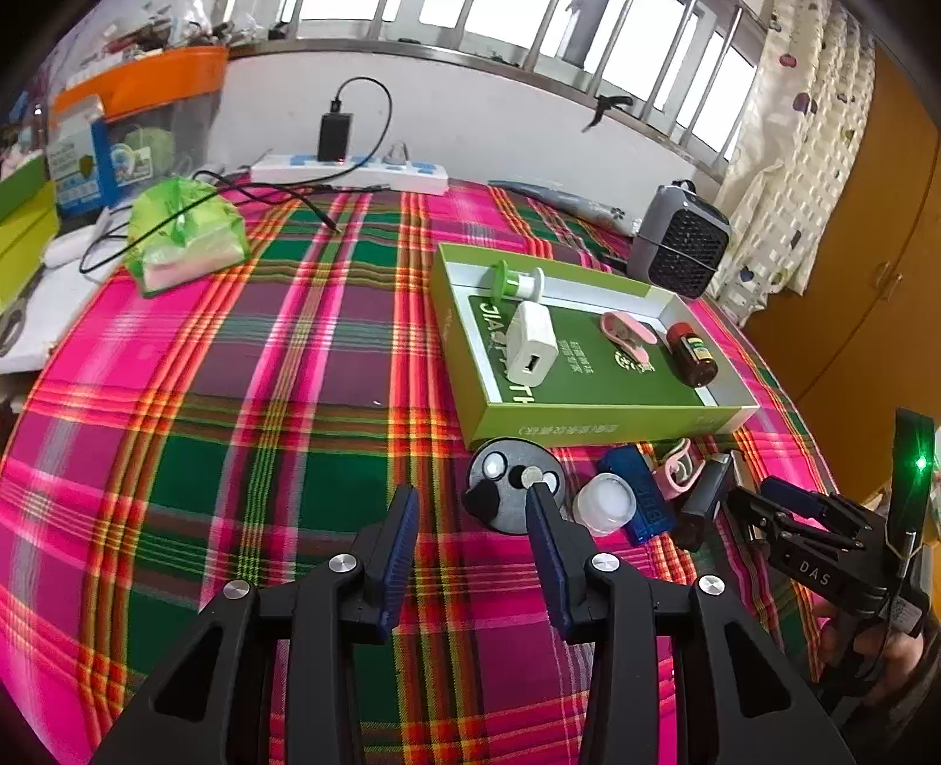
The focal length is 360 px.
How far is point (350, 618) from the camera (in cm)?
6.4
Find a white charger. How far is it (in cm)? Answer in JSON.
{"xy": [530, 338], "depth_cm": 18.2}
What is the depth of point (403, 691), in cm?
9.6
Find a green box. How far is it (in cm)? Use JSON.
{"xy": [589, 410], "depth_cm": 16.0}
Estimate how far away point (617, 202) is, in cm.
66.2
